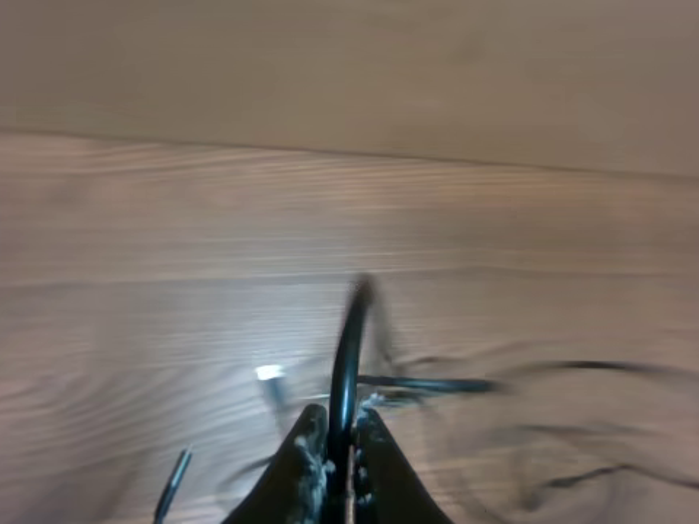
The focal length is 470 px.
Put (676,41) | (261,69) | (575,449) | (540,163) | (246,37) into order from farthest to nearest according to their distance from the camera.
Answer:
1. (540,163)
2. (575,449)
3. (676,41)
4. (261,69)
5. (246,37)

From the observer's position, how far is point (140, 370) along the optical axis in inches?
17.77

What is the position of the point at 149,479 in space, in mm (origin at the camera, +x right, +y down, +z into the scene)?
(-181, 197, 423)

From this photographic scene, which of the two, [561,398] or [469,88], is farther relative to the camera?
[561,398]

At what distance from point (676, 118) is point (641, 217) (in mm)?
170

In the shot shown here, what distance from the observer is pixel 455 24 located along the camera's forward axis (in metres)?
0.433

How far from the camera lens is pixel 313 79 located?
479mm

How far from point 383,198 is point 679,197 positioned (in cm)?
55.1

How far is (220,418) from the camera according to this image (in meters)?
0.459

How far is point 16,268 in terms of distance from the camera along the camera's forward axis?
44.8 centimetres

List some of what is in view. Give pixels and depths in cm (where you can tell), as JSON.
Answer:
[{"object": "silver-tipped plug", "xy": [268, 374], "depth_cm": 48.8}, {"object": "cables", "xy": [345, 350]}]

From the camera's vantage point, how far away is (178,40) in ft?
1.348

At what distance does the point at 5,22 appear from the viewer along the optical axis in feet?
1.223

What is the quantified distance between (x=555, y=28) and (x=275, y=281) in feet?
1.245

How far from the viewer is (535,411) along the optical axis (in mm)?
571

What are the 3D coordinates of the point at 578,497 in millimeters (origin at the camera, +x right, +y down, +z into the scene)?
(268, 275, 549)

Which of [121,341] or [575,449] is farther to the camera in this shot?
[575,449]

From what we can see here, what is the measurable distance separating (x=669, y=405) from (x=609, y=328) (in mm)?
128
